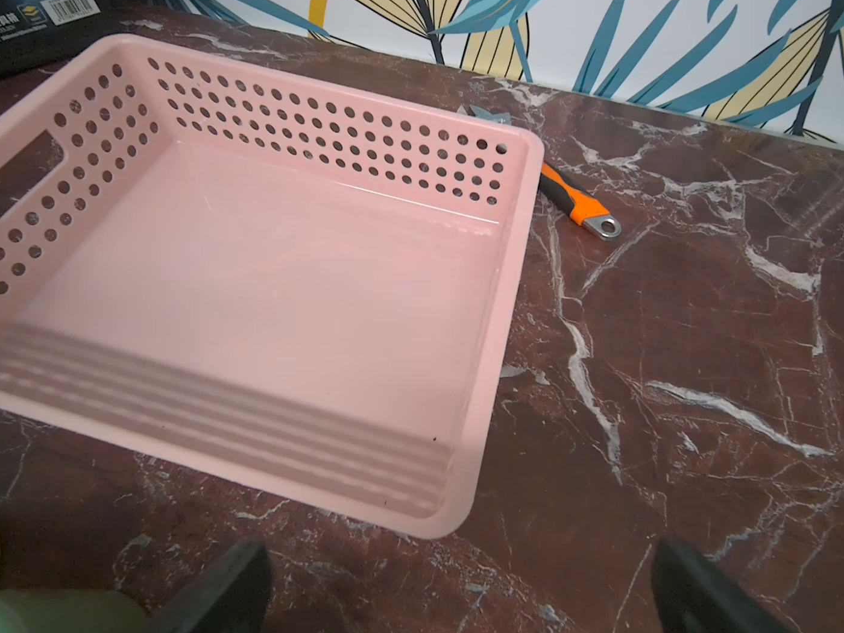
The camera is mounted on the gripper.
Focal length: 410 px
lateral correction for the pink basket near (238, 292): left
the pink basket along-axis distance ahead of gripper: 0.221 m
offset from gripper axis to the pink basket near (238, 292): left by 0.168 m / down by 0.026 m
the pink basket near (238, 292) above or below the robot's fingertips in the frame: above
